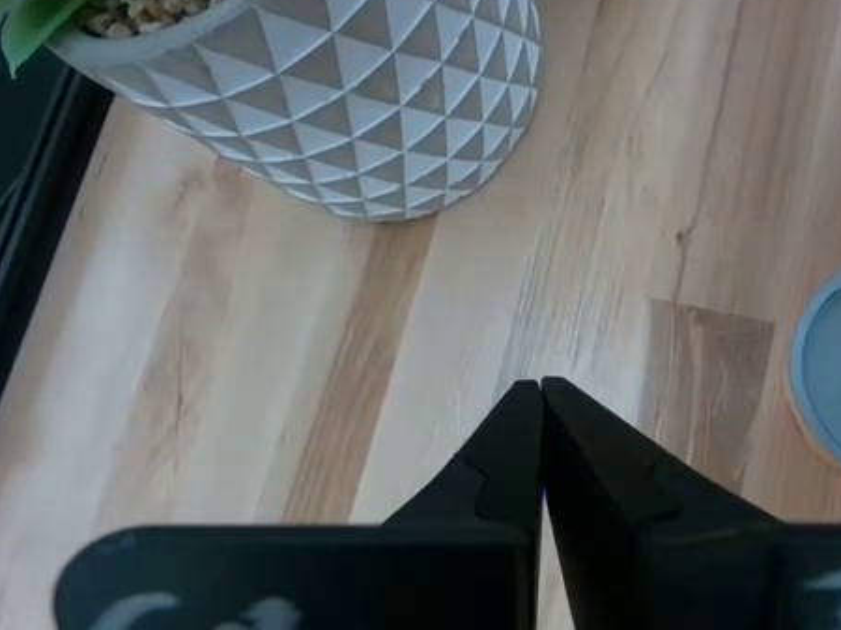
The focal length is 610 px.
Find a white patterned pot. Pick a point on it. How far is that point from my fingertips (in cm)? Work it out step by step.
Where the fingertips would meet: pixel (536, 406), depth ≈ 11.0 cm
White patterned pot: pixel (348, 77), depth ≈ 16.2 cm
Forward = object depth - fingertip depth = 16.2 - 11.0 = 5.2 cm
Right of the fingertips ≈ -4.6 cm
Down from the fingertips ≈ -7.9 cm
Distance = √(forward² + right² + down²) = √(5.2² + (-4.6)² + (-7.9)²) = 10.5 cm
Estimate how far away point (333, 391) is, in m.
0.252
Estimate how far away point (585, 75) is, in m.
0.242
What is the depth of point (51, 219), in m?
0.336
